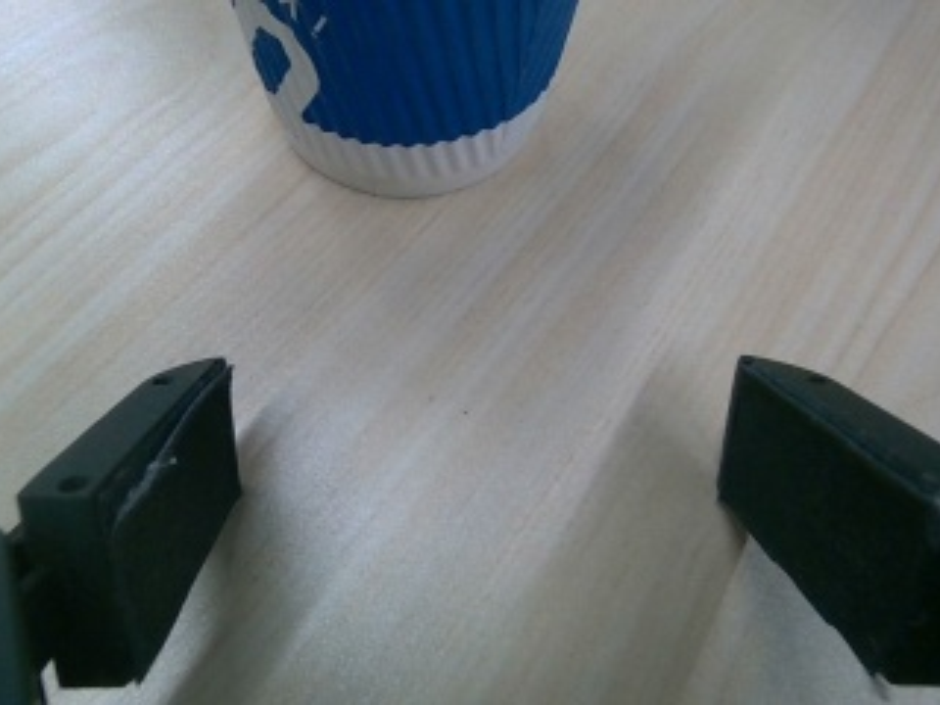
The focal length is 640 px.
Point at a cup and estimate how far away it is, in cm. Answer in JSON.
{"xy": [406, 80], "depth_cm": 10.1}
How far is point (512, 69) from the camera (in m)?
0.105
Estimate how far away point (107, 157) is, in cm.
13.6
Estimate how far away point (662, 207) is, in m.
0.130
